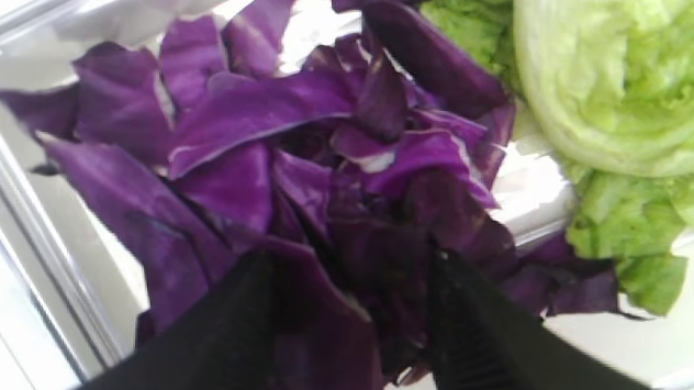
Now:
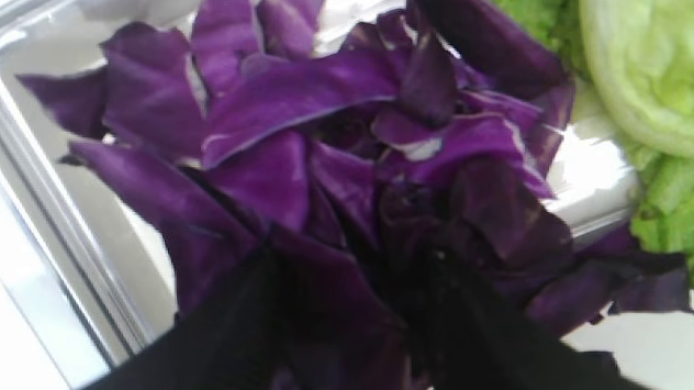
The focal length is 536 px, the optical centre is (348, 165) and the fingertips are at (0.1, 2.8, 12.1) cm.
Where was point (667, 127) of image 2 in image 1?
[594, 145]
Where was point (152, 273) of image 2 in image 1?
[117, 277]
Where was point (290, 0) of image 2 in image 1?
[255, 24]
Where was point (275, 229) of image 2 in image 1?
[239, 231]
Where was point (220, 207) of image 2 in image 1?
[188, 211]
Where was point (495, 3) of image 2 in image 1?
[442, 31]
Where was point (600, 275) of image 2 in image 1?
[538, 279]
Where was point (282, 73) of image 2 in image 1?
[247, 90]
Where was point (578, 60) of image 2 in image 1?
[517, 84]
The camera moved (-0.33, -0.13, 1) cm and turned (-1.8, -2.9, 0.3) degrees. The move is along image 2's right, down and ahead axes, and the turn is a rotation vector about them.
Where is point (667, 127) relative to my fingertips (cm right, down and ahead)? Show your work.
In image 1: (594, 145)
Lens distortion: small
Without the rotation = (594, 145) rotated by (1.8, 2.9, -0.3) degrees = (628, 126)
Disparity in x = 628 - 667 = -39 px
Pixels from centre = 628 - 348 = 280 px
Depth = (focal length · move right - pixels from centre · move ahead) / disparity = (536 · (-0.33) - 280 · 1) / (-39) = (-176.88 - 280) / (-39) = -456.88 / (-39) = 11.7 cm
Right of the camera = (x - centre x) · depth / focal length = (667 - 348) · 11.7 / 536 = 7.0 cm
Down from the camera = (y - centre y) · depth / focal length = (127 - 165) · 11.7 / 536 = -0.8 cm
Offset = (right, down, depth) - fingertips = (7.0, -0.8, 11.7) - (0.1, 2.8, 12.1) = (6.9, -3.6, -0.4) cm
Would closing now pinch that exact spot? no
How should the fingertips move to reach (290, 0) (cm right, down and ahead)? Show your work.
In image 1: (255, 24)
Lens distortion: small
Without the rotation = (255, 24) rotated by (1.8, 2.9, -0.3) degrees = (281, 7)
Disparity in x = 281 - 290 = -9 px, too small to triangulate
Depth ≈ 13.6 cm
Right of the camera = (x - centre x) · depth / focal length = (290 - 348) · 13.6 / 536 = -1.5 cm
Down from the camera = (y - centre y) · depth / focal length = (0 - 165) · 13.6 / 536 = -4.2 cm
Offset = (right, down, depth) - fingertips = (-1.5, -4.2, 13.6) - (0.1, 2.8, 12.1) = (-1.6, -7.0, 1.5) cm
Would closing now pinch that exact spot? no
